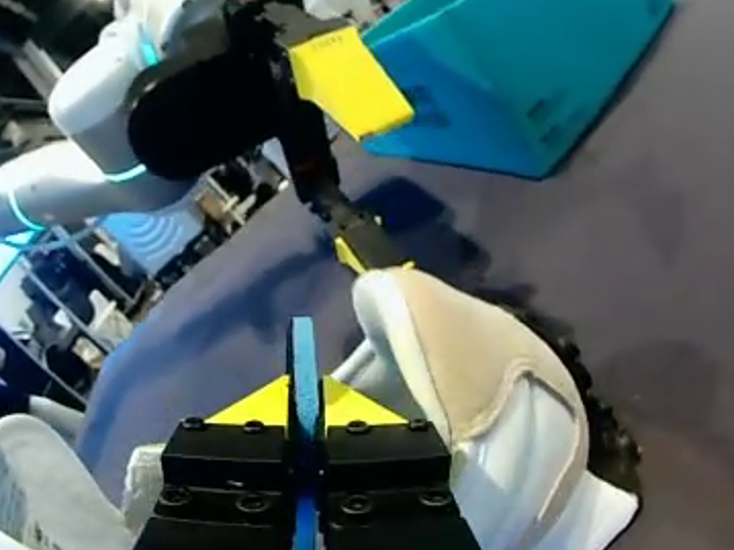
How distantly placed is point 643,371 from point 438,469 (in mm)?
125

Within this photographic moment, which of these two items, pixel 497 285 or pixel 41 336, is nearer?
pixel 497 285

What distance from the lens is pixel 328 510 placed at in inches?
2.81

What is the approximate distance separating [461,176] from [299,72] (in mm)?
271

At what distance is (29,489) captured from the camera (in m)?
0.089

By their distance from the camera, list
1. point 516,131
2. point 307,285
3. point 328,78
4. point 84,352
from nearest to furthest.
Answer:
point 328,78, point 516,131, point 307,285, point 84,352

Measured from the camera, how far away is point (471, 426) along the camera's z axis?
91 mm

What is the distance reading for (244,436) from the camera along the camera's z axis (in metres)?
0.085

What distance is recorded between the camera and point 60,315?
3.233 metres

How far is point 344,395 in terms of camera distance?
0.355 feet

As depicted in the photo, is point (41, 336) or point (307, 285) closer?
point (307, 285)

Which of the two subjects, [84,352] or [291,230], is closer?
[291,230]

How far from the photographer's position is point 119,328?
3524 millimetres

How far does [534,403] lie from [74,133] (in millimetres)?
363

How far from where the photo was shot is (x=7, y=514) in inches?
2.97

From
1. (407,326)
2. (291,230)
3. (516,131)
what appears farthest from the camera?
(291,230)

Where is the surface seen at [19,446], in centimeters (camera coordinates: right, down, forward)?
(-10.0, 5.7, 9.1)

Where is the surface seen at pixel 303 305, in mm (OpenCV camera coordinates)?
(-59, 29, 401)

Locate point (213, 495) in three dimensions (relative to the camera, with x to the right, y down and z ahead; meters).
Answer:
(-0.028, 0.044, 0.072)

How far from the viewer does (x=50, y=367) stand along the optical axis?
103.25 inches

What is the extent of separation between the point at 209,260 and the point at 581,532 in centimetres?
77.0

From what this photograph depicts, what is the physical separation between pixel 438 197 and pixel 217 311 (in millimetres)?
328

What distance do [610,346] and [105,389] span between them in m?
0.753
